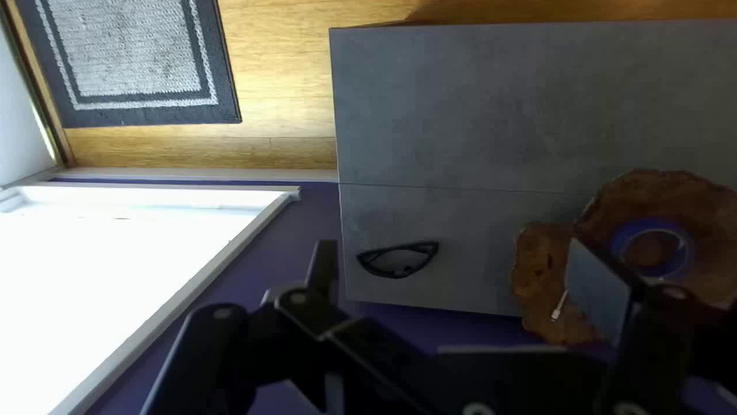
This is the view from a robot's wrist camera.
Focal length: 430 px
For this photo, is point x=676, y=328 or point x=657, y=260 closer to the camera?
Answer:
point x=676, y=328
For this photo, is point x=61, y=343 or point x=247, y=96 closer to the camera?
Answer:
point x=61, y=343
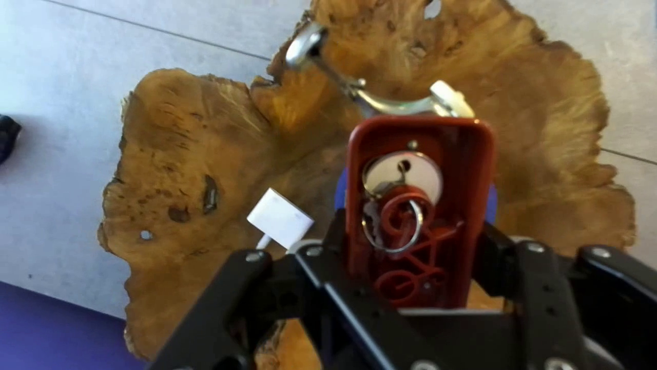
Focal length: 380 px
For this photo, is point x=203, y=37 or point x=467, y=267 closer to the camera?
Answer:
point x=467, y=267
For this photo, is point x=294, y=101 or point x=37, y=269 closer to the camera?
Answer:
point x=294, y=101
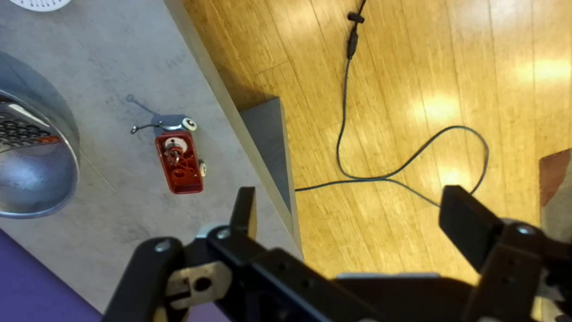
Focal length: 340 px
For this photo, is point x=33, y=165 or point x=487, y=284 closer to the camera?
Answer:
point x=487, y=284
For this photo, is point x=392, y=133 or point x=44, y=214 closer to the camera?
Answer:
point x=44, y=214
